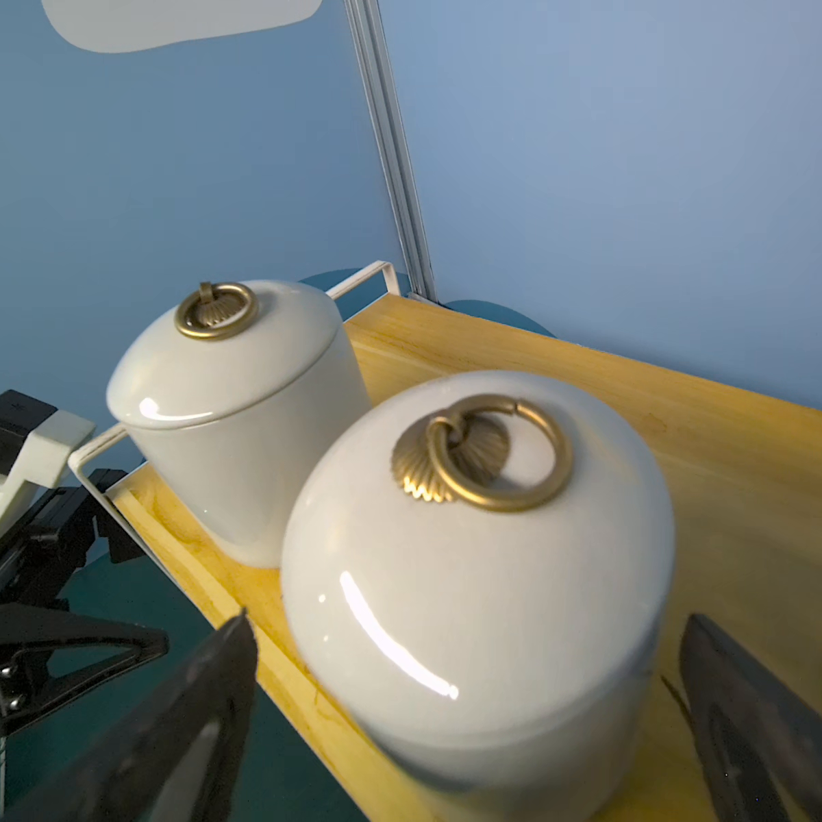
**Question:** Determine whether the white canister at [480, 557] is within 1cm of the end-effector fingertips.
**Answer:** no

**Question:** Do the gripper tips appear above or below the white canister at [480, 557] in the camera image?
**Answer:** below

